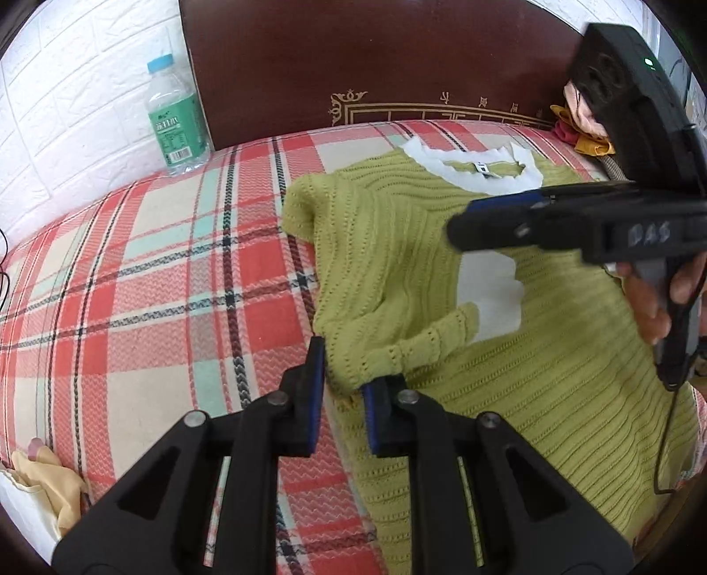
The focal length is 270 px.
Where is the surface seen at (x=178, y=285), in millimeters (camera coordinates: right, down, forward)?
(-127, 2, 180)

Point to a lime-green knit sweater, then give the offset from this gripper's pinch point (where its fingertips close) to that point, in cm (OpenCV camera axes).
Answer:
[508, 354], offset (9.5, 0.7, 0.4)

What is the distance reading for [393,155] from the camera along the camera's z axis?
0.224 meters

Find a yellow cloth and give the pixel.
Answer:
(39, 477)

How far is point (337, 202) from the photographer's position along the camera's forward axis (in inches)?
5.95

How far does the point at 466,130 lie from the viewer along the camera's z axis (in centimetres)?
28.2

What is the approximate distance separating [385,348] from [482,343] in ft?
0.222

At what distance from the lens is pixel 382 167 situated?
0.679 feet

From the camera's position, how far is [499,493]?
0.137 ft

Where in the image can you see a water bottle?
[176,119]

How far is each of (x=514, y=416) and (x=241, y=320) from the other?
17.3cm

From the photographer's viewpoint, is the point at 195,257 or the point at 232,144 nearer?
the point at 195,257

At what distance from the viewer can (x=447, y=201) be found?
0.191 meters

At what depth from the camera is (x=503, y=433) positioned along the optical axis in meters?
0.062

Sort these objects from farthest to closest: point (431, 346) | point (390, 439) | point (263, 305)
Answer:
point (263, 305) → point (431, 346) → point (390, 439)

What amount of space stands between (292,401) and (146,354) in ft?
0.461

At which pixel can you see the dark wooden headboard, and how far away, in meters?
(375, 57), 0.235 meters

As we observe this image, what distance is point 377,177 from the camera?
0.650 feet

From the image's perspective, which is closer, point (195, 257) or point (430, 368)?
point (430, 368)

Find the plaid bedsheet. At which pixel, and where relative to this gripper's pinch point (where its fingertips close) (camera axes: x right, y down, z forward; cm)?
(154, 287), offset (-15.2, -3.1, 4.9)

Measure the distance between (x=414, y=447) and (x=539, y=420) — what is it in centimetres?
10.4

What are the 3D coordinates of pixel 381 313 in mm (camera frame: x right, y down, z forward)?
(17, 15, 130)
